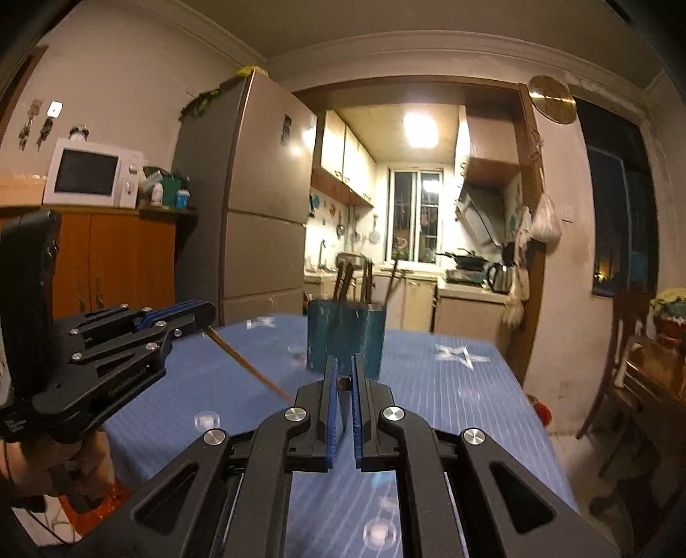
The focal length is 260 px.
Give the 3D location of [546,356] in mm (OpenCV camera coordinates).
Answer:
(1116, 345, 1096)

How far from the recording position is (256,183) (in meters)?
1.02

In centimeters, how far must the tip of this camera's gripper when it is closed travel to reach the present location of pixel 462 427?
28.5

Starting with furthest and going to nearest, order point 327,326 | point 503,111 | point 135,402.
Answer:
point 503,111 > point 327,326 > point 135,402

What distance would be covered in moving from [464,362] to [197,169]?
1.31 metres

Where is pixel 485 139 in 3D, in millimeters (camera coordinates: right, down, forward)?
(945, -1006, 1326)

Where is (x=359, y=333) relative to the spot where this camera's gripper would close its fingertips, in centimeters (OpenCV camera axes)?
(3.1, 3.3, 32.5)

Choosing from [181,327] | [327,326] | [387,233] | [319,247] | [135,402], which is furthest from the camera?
[387,233]

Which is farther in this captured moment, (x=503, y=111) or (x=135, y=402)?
(x=503, y=111)

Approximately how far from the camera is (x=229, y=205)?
0.92 metres

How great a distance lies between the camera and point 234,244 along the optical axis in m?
0.97

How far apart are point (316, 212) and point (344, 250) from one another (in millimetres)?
911

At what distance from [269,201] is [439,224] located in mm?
2837

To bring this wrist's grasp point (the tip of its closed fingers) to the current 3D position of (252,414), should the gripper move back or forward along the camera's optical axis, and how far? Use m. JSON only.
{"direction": "forward", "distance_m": 0.196}

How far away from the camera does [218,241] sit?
3.128ft

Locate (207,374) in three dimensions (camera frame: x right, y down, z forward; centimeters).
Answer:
(-24.4, 14.8, 42.2)

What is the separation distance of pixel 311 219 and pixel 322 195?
39.6cm

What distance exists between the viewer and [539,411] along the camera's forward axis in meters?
0.97

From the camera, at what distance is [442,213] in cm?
331.1

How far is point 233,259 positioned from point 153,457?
87.6cm

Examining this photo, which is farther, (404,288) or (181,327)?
(404,288)

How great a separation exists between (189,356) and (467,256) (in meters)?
2.12

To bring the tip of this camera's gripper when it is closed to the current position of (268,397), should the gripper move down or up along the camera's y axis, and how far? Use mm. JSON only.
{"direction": "down", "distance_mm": 126}

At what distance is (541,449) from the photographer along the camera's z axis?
22.3 cm

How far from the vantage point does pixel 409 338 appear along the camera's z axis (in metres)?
0.73

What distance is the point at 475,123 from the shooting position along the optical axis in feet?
4.36
